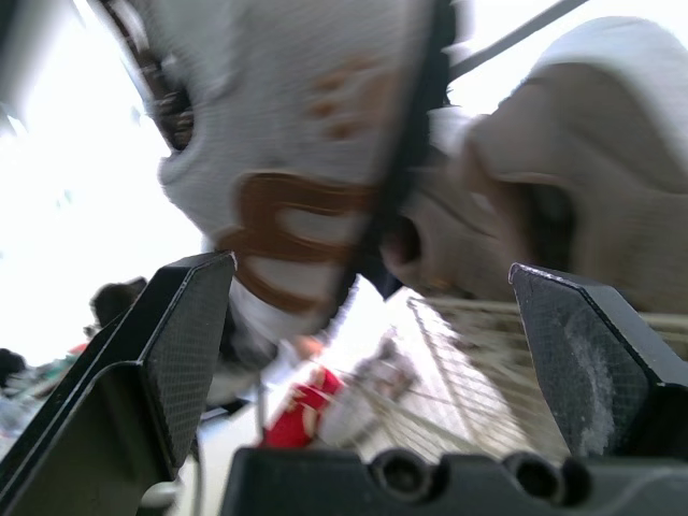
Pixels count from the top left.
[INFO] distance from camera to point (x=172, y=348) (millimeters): 67
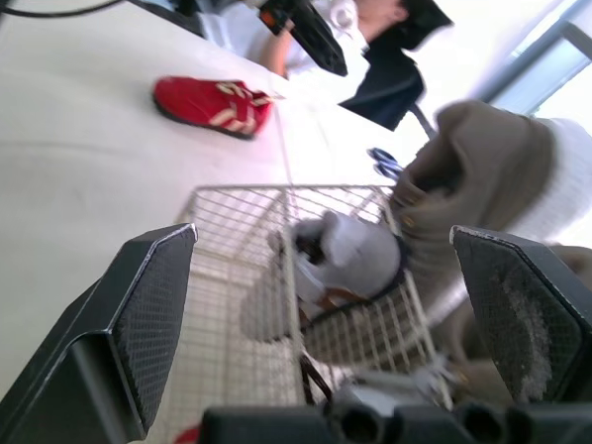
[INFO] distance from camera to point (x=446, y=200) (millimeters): 261
